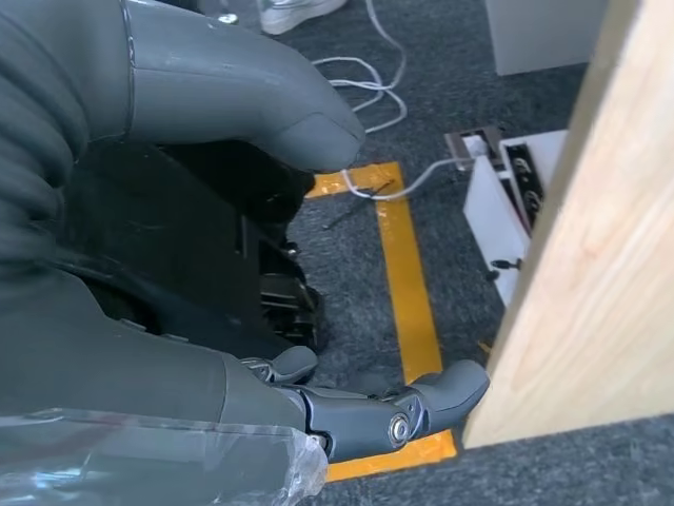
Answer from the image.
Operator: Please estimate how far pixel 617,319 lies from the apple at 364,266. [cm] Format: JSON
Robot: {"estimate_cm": null}
Operator: Give the pixel coordinates of a yellow floor strip. Format: JSON
Robot: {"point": [409, 274]}
